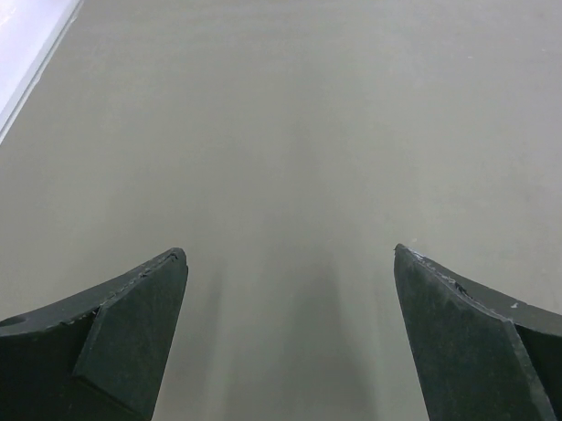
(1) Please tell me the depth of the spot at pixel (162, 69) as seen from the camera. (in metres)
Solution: Somewhere near 0.327 metres.
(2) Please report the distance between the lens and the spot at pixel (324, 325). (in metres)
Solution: Somewhere near 0.198 metres.
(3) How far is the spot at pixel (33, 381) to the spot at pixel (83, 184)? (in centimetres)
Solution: It's about 23.6 centimetres.
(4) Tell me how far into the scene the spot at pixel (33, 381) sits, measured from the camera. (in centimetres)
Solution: It's about 6.3 centimetres away.
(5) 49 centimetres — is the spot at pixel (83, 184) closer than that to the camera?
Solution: Yes.
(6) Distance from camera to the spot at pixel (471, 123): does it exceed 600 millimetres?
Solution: No.
